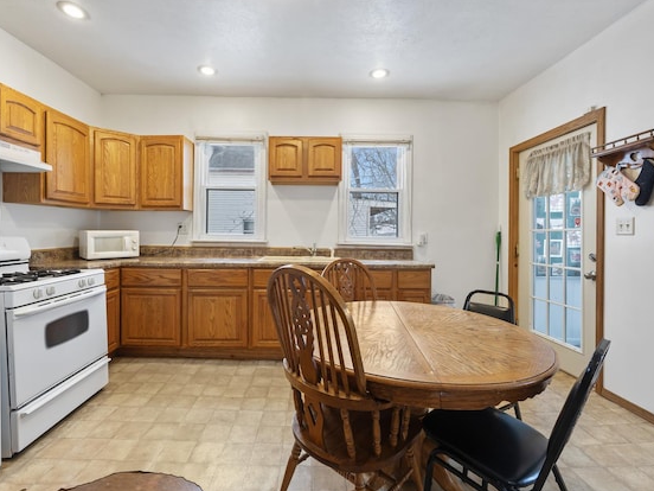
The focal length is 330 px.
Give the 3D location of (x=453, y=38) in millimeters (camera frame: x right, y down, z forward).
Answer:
(936, -1548, 2564)

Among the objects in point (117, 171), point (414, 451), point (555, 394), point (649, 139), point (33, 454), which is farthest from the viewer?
point (117, 171)

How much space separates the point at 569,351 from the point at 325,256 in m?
2.27

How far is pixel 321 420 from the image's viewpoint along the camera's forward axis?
1.12 metres

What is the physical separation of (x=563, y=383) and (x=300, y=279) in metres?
2.70

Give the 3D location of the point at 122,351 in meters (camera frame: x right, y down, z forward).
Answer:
(-1.93, 1.00, 3.03)

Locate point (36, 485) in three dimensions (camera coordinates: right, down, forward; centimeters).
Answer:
(-134, 111, 147)

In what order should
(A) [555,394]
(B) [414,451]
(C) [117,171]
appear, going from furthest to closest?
(C) [117,171], (A) [555,394], (B) [414,451]

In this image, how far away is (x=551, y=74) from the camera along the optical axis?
301cm

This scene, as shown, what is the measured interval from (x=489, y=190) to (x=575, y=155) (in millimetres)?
992

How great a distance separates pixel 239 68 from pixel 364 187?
1.69 m

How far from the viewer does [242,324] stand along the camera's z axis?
2968 millimetres

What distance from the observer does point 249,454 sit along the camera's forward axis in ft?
5.69

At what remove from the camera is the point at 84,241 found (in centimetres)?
297

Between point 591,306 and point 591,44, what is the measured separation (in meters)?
1.96

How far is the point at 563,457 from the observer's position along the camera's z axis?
5.90 feet

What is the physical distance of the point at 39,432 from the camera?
1746mm

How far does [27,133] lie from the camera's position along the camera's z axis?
2.31 meters

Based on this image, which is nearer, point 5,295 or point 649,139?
point 5,295

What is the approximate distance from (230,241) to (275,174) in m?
0.87

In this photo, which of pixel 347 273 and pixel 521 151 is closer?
pixel 347 273

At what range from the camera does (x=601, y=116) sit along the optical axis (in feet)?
8.24
